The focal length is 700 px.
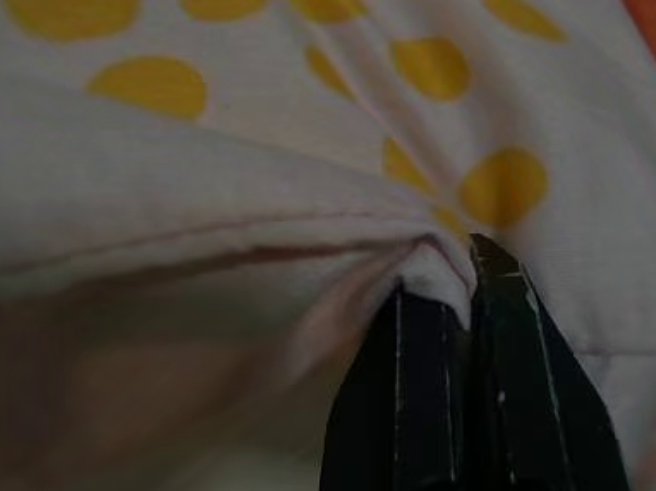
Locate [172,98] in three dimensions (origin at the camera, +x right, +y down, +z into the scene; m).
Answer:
(-0.022, -0.021, 0.103)

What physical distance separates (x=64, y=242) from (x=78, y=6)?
0.159 ft

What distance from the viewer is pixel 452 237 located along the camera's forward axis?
0.089 m

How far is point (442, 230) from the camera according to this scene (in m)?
0.089

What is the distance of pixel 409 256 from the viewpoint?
86mm

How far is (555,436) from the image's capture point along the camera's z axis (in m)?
0.071

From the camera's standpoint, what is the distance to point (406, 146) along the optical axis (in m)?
0.114

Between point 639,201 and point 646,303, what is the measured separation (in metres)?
0.017

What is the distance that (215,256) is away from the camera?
0.085m

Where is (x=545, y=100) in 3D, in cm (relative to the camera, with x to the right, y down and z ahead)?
(3.7, -2.5, 11.5)

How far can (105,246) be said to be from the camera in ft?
0.275

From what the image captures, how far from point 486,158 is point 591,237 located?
0.071 ft

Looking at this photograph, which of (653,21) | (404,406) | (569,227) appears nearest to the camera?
(404,406)

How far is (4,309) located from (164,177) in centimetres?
2.6

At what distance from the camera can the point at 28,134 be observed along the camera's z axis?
0.091 metres

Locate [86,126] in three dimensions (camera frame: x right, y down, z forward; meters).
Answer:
(-0.031, -0.016, 0.093)

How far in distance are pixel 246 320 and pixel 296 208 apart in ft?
0.053

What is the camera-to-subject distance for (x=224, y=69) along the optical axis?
108mm

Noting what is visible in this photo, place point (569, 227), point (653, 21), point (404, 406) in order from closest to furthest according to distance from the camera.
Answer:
point (404, 406) → point (569, 227) → point (653, 21)

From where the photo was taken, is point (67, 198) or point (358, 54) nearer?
point (67, 198)

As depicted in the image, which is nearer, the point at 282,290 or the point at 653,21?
the point at 282,290

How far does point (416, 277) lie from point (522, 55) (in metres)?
0.057

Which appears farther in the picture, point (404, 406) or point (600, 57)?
point (600, 57)
